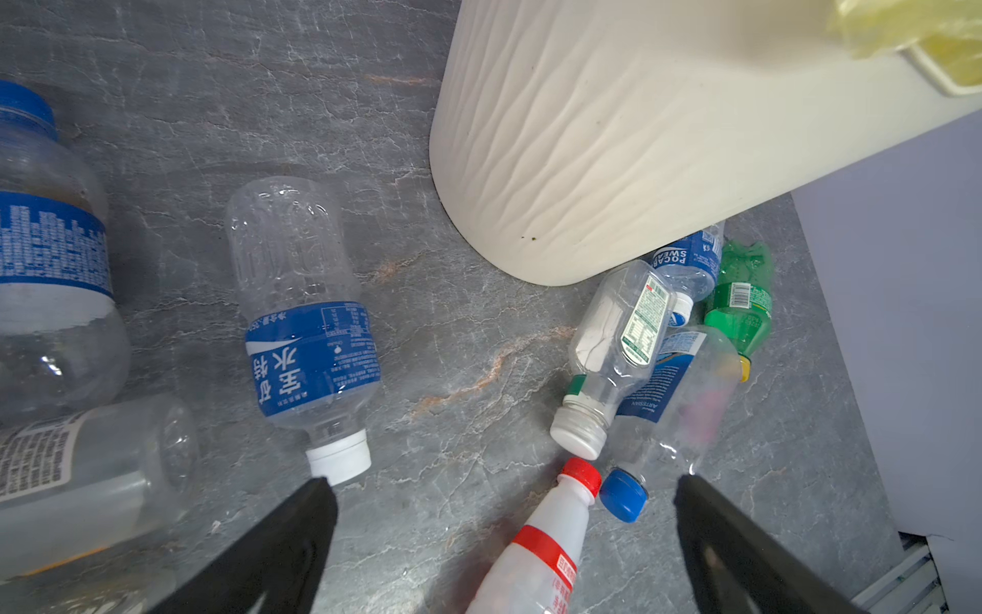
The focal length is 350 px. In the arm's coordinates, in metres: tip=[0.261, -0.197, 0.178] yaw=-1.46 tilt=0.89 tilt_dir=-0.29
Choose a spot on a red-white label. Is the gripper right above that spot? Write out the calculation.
Red-white label: at (533, 538)
Going straight down, the gripper lands at: (388, 461)
Gap right in the image: about 0.092 m
Gap up in the image: about -0.047 m
Image right, in the arm's axes = (cos(yaw), sin(yaw)) = (cos(-1.46), sin(-1.46)) = (0.111, -0.994)
Image up, in the arm's axes = (-sin(yaw), cos(yaw)) = (0.994, 0.111)
Move = gap right * image right + gap up * image up = 0.092 * (0.111, -0.994) + (-0.047) * (0.994, 0.111) = (-0.037, -0.097) m
New position = tip + move = (0.261, -0.197) + (-0.037, -0.097) = (0.224, -0.294) m
Length of the move = sqrt((-0.037)^2 + (-0.097)^2) = 0.104 m
Lined up (within 0.02 m)? 0.104 >= 0.02, so no
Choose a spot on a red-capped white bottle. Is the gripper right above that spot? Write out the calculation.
Red-capped white bottle: at (530, 580)
Going straight down, the gripper lands at: (388, 461)
Gap right in the image: about 0.083 m
Gap up in the image: about -0.065 m
Image right, in the arm's axes = (cos(yaw), sin(yaw)) = (cos(-1.46), sin(-1.46)) = (0.111, -0.994)
Image up, in the arm's axes = (-sin(yaw), cos(yaw)) = (0.994, 0.111)
Move = gap right * image right + gap up * image up = 0.083 * (0.111, -0.994) + (-0.065) * (0.994, 0.111) = (-0.055, -0.090) m
New position = tip + move = (0.261, -0.197) + (-0.055, -0.090) = (0.206, -0.287) m
Length of the move = sqrt((-0.055)^2 + (-0.090)^2) = 0.105 m
Lined up (within 0.02 m)? 0.105 >= 0.02, so no
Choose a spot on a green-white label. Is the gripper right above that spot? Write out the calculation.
Green-white label: at (639, 337)
Going straight down, the gripper lands at: (388, 461)
Gap right in the image: about 0.179 m
Gap up in the image: about 0.084 m
Image right, in the arm's axes = (cos(yaw), sin(yaw)) = (cos(-1.46), sin(-1.46)) = (0.111, -0.994)
Image up, in the arm's axes = (-sin(yaw), cos(yaw)) = (0.994, 0.111)
Move = gap right * image right + gap up * image up = 0.179 * (0.111, -0.994) + 0.084 * (0.994, 0.111) = (0.103, -0.169) m
New position = tip + move = (0.261, -0.197) + (0.103, -0.169) = (0.364, -0.366) m
Length of the move = sqrt(0.103^2 + (-0.169)^2) = 0.198 m
Lined up (within 0.02 m)? 0.198 >= 0.02, so no
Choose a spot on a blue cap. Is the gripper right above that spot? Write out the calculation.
Blue cap: at (622, 493)
Going straight down, the gripper lands at: (388, 461)
Gap right in the image: about 0.165 m
Gap up in the image: about -0.024 m
Image right, in the arm's axes = (cos(yaw), sin(yaw)) = (cos(-1.46), sin(-1.46)) = (0.111, -0.994)
Image up, in the arm's axes = (-sin(yaw), cos(yaw)) = (0.994, 0.111)
Move = gap right * image right + gap up * image up = 0.165 * (0.111, -0.994) + (-0.024) * (0.994, 0.111) = (-0.006, -0.167) m
New position = tip + move = (0.261, -0.197) + (-0.006, -0.167) = (0.255, -0.364) m
Length of the move = sqrt((-0.006)^2 + (-0.167)^2) = 0.167 m
Lined up (within 0.02 m)? 0.167 >= 0.02, so no
